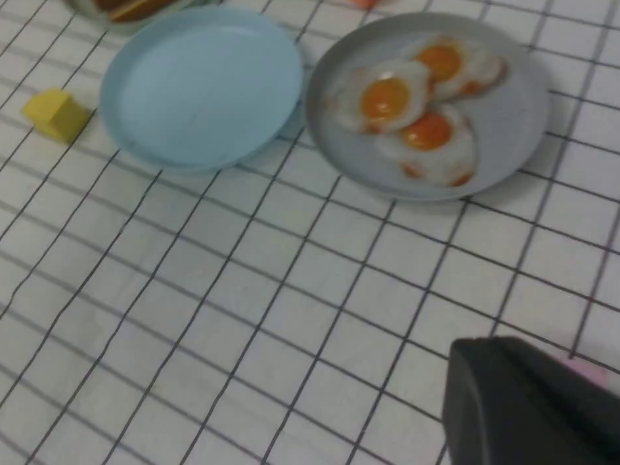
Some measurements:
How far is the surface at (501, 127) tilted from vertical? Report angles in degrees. 84
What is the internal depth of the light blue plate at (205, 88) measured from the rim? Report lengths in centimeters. 1.5
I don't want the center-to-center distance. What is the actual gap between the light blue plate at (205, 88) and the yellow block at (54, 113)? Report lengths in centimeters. 1.5
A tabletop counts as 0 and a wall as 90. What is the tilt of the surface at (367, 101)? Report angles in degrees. 22
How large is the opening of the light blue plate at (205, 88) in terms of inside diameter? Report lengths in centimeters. 16.5
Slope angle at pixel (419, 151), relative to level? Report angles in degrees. 9
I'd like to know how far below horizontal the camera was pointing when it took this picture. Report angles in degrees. 62
